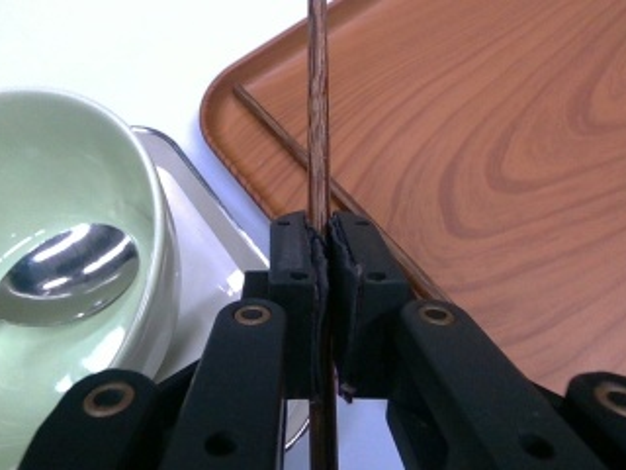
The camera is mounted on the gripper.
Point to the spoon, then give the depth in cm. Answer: (59, 271), 14.4 cm
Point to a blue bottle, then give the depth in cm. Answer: The camera can't see the blue bottle from here.
